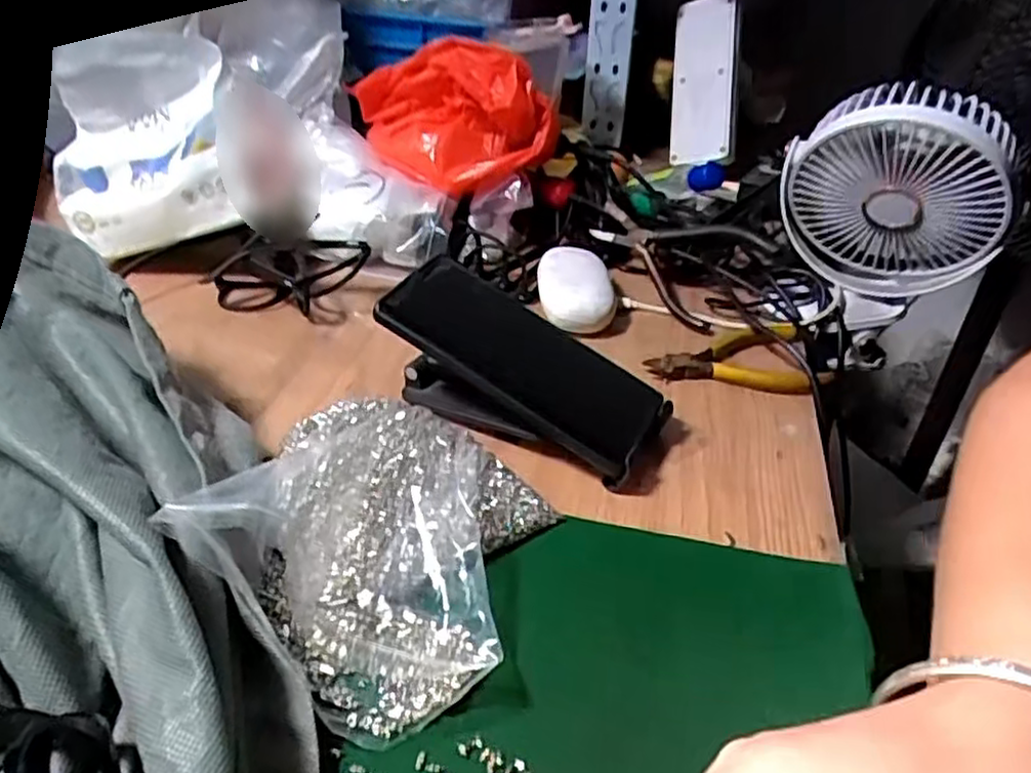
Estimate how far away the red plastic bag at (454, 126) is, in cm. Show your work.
Edge pixels: (373, 153), (533, 73)
True size ~ 15.7 cm
Size in pixels = sqrt((533 - 373)**2 + (153 - 73)**2) = 179 px
Focal length ~ 740 px
Distance = focal length * true size / size in pixels = 740 * 15.7 / 179 = 64.9 cm
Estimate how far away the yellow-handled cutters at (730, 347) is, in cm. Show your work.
Edge pixels: (647, 371), (803, 372)
True size ~ 10.9 cm
Size in pixels = sqrt((803 - 647)**2 + (372 - 371)**2) = 156 px
Distance = focal length * true size / size in pixels = 740 * 10.9 / 156 = 51.7 cm
